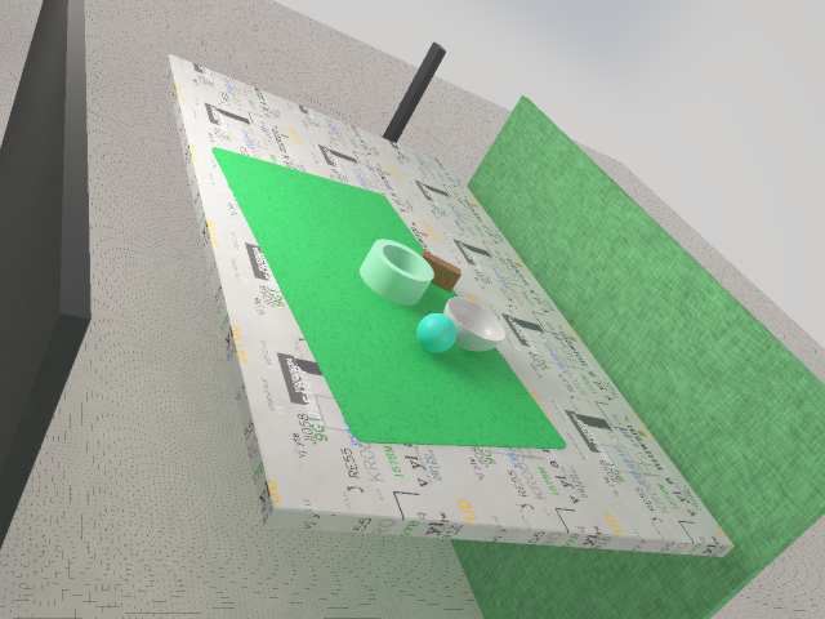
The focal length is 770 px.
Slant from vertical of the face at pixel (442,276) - 0°
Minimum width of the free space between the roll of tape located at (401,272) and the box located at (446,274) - 1.3 in
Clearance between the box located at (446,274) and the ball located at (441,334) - 7.3 in
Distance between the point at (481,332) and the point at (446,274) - 5.4 in
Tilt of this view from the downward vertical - 64°
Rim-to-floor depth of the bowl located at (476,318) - 1.7 in
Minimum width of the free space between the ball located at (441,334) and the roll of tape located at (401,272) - 2.9 in
